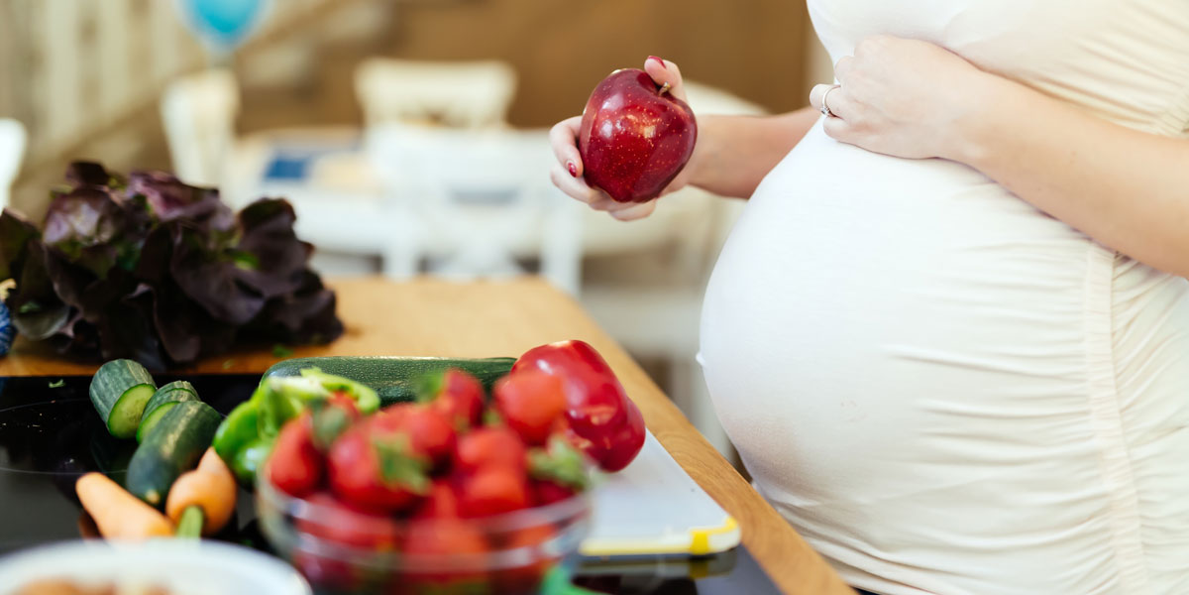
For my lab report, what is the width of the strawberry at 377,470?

37 millimetres

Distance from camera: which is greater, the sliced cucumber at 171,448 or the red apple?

The red apple

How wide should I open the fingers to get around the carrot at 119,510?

27 millimetres

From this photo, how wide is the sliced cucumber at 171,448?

32 millimetres

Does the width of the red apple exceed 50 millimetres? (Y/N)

Y

